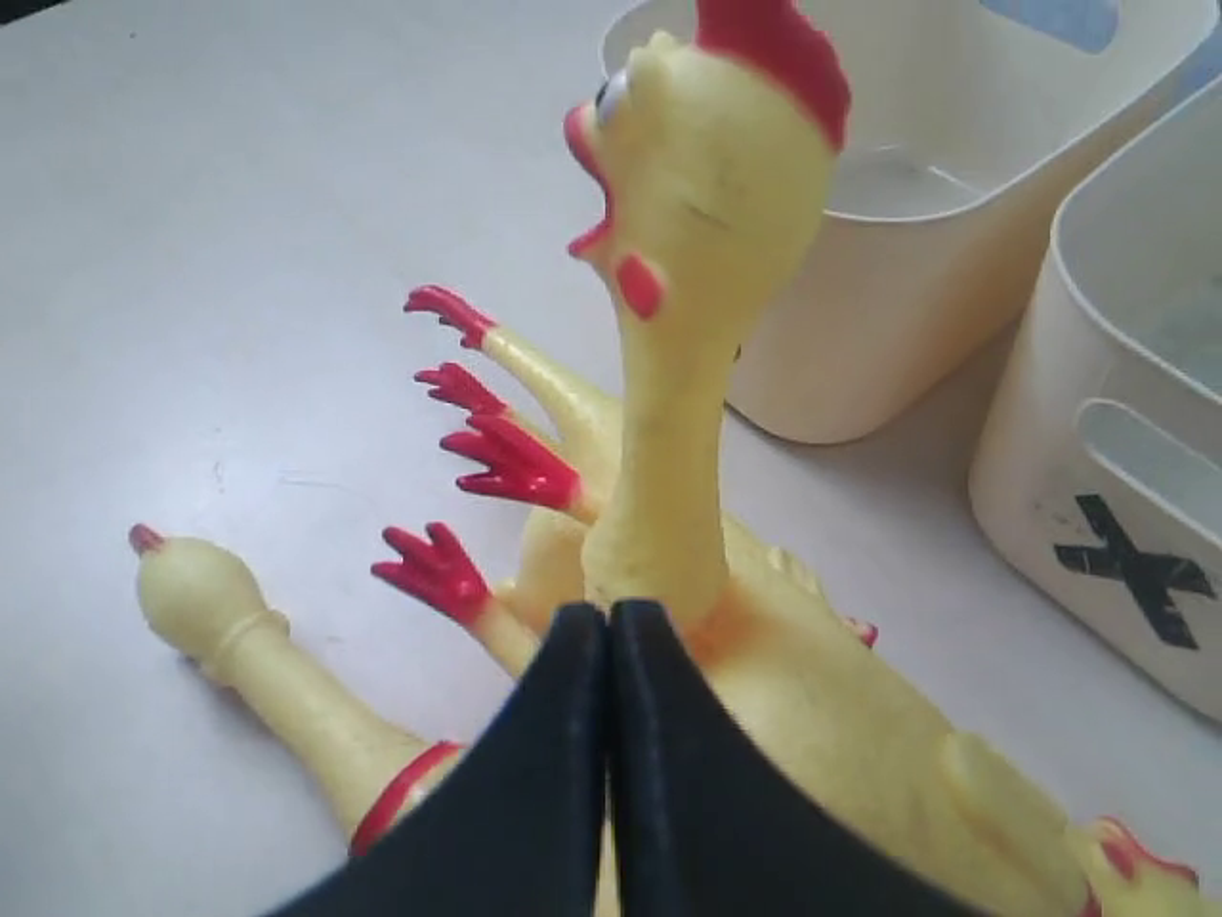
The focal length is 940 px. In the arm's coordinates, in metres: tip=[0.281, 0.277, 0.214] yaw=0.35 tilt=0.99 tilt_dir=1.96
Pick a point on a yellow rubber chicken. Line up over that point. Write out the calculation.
Yellow rubber chicken: at (711, 142)
Spot straight below the gripper: below the picture
Offset right in the picture: about 0.021 m
Offset up in the picture: about 0.103 m
Picture right, in the arm's axes = (cos(yaw), sin(yaw)) = (cos(0.35), sin(0.35)) = (0.939, 0.343)
Picture up, in the arm's axes = (-sin(yaw), cos(yaw)) = (-0.343, 0.939)
Move = offset right * picture right + offset up * picture up = 0.021 * (0.939, 0.343) + 0.103 * (-0.343, 0.939) = (-0.016, 0.104) m
Goal = tip + move = (0.281, 0.277) + (-0.016, 0.104) = (0.265, 0.381) m
Length of the move = sqrt((-0.016)^2 + 0.104^2) = 0.105 m
Already lined up (within 0.02 m)? 0.105 >= 0.02, so no
